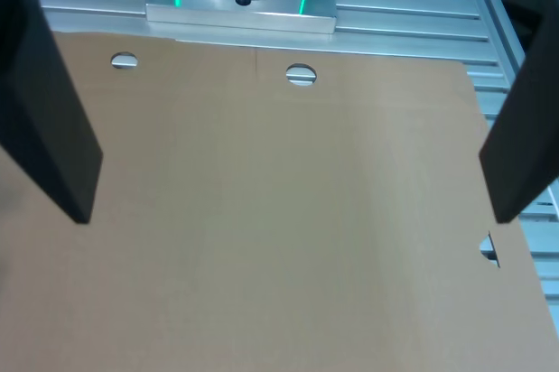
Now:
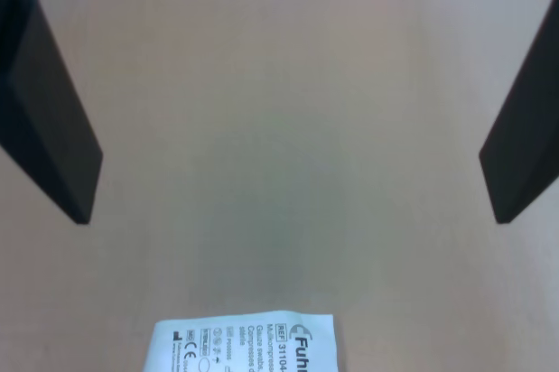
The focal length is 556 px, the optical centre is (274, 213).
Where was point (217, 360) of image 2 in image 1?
out of view
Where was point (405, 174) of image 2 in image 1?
[341, 334]
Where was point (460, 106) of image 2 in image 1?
[386, 275]
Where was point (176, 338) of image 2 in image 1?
out of view
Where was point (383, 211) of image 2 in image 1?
[322, 367]
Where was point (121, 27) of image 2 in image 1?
[123, 201]
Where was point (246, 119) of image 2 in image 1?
[220, 284]
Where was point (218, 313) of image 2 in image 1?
out of view
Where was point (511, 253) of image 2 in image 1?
out of view
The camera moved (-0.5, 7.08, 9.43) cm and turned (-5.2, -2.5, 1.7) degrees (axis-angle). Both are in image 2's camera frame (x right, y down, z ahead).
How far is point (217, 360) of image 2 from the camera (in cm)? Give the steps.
Match in image 1: out of view, so can't triangulate
Depth by eye ≈ 21.9 cm
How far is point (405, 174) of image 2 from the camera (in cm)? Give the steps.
Match in image 1: (341, 334)
Lens distortion: small
With the camera's turn undone = (341, 334) rotated by (5.2, 2.5, -1.7) degrees = (367, 280)
Parallax in y = 280 - 174 = 106 px
Pixels from centre = 280 - 213 = 67 px
Depth = (focal length * move down - pixels from centre * move ahead) / parallax = (556 * 7.08 - 67 * 9.43) / 106 = (3936.48 - 631.81) / 106 = 3304.67 / 106 = 31.2 cm
